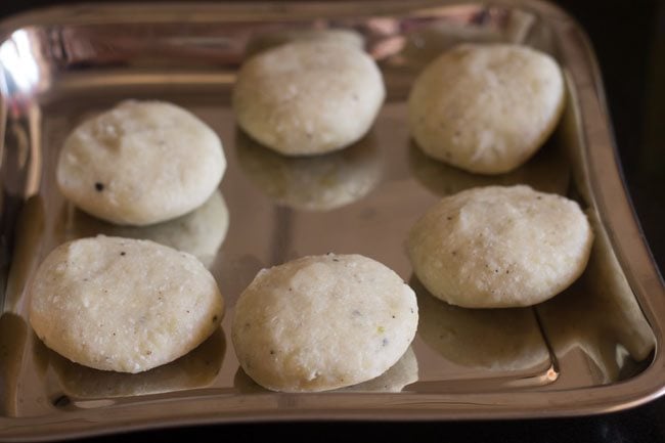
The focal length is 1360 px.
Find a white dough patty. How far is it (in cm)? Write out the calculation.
Position in the image: (122, 303)
Edge pixels: (32, 299), (222, 307)
Size in the image = sqrt((222 - 32)^2 + (307 - 299)^2) = 190 px
Actual size ≈ 5.7 cm
Distance from the camera = focal length * actual size / size in the image = 1360 * 5.7 / 190 = 40.8 cm
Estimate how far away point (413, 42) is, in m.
0.54
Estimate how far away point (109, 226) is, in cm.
46.2
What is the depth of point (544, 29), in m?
0.53
